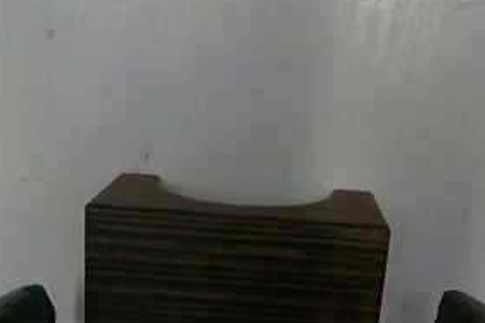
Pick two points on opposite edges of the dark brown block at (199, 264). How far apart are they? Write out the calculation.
Real span ≈ 6.0 cm
Edge pixels: (85, 256), (384, 279)
Span in the image = √((384 - 85)² + (279 - 256)²) = 300 px
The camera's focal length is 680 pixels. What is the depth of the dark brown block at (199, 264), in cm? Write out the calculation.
Depth = focal length · real span / span in the image = 680 · 6.0 / 300 = 13.6 cm
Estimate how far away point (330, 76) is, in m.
0.150
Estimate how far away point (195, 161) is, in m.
0.157
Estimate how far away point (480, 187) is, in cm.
15.6
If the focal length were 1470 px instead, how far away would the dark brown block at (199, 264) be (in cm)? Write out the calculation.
Depth = focal length · real span / span in the image = 1470 · 6.0 / 300 = 29.4 cm
